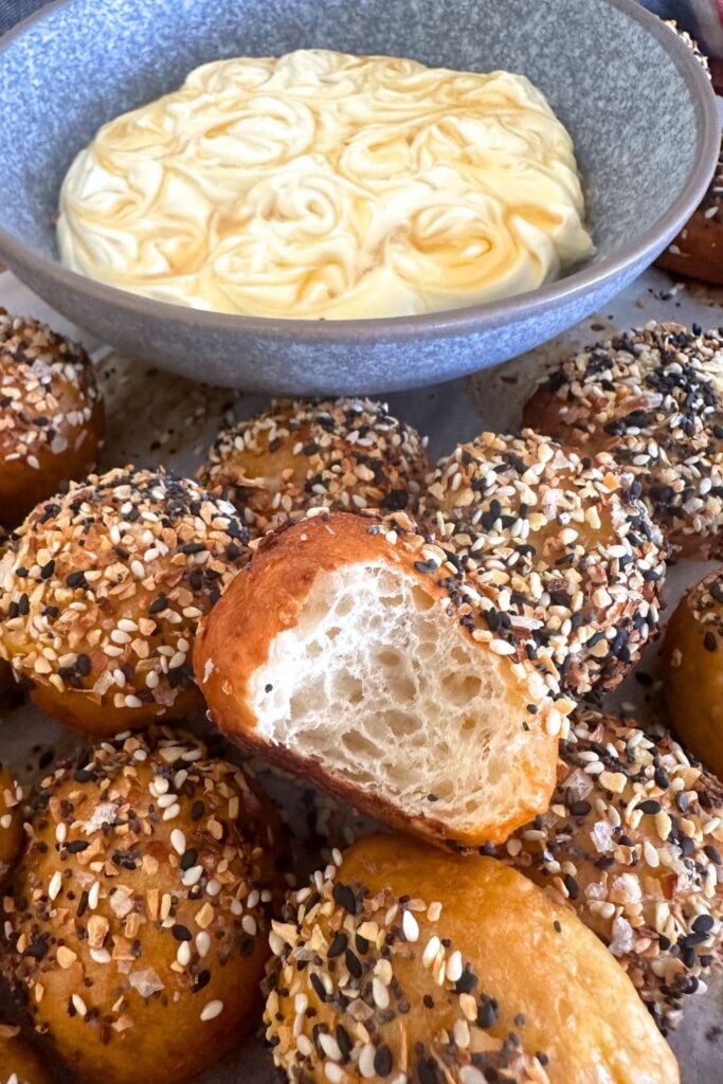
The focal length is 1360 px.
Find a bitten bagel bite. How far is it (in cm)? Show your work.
Pixel: (379, 679)
Endpoints: (236, 578), (545, 802)
Apparent span = √((545 - 236)² + (802 - 578)²) = 382 px
Actual span ≈ 5.4 cm
Depth = focal length · actual span / apparent span = 1360 · 5.4 / 382 = 19.2 cm
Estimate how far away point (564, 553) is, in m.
0.22
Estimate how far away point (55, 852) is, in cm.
20.2
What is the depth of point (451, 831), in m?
0.18
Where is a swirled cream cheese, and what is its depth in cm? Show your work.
Pixel: (326, 187)
Endpoints: (61, 196), (578, 183)
Apparent span = √((578 - 61)² + (196 - 183)²) = 517 px
Actual span ≈ 10.6 cm
Depth = focal length · actual span / apparent span = 1360 · 10.6 / 517 = 27.9 cm
